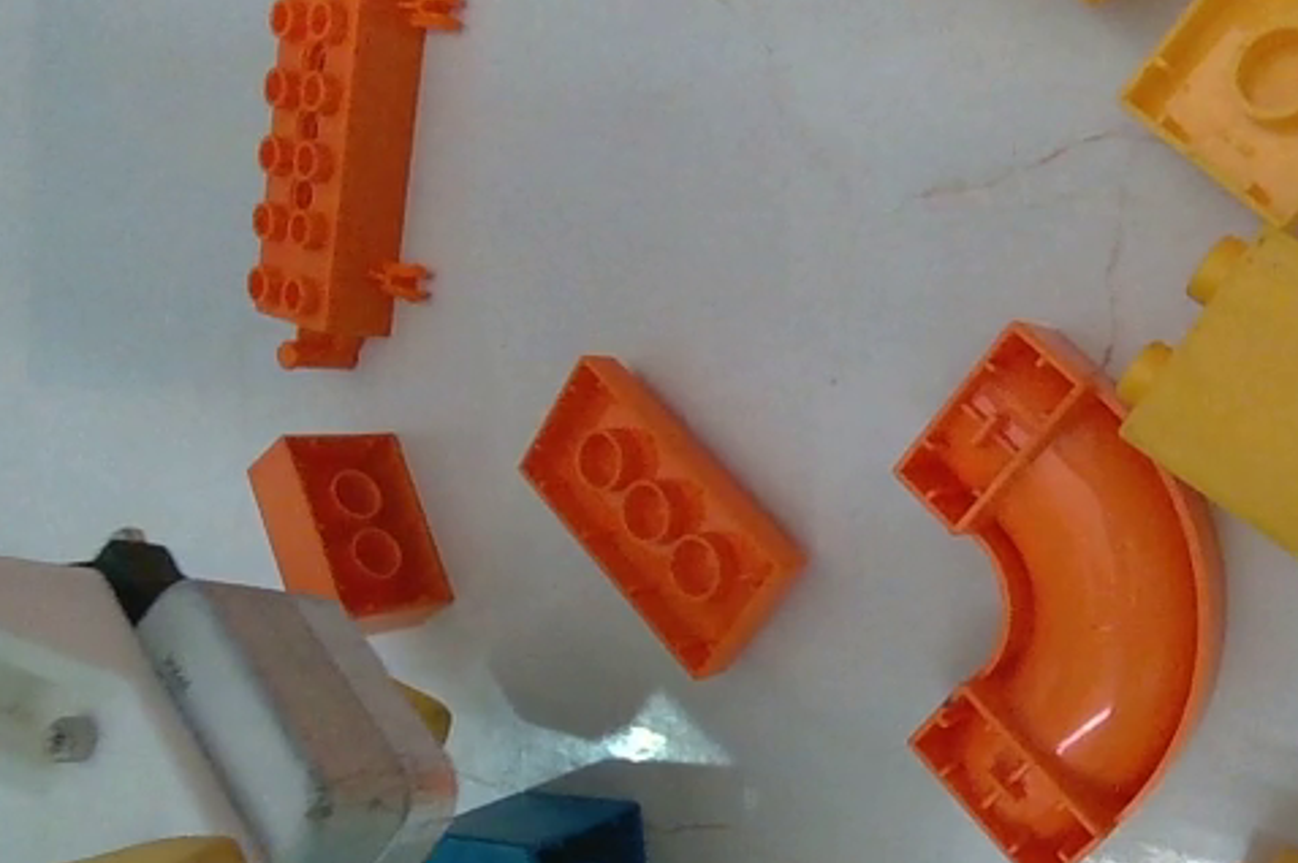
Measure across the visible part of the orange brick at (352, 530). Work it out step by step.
True size: about 3.5 cm
Opposite edges: (275, 556), (419, 508)
Size in pixels = sqrt((419 - 275)^2 + (556 - 508)^2) = 152 px
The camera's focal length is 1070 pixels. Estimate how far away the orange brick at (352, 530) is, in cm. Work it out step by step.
Distance from the camera = focal length * true size / size in pixels = 1070 * 3.5 / 152 = 24.6 cm
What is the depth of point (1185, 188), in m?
0.164
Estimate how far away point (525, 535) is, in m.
0.252
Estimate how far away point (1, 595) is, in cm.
12.8
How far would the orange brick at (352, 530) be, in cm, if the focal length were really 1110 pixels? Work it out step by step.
Distance from the camera = focal length * true size / size in pixels = 1110 * 3.5 / 152 = 25.6 cm
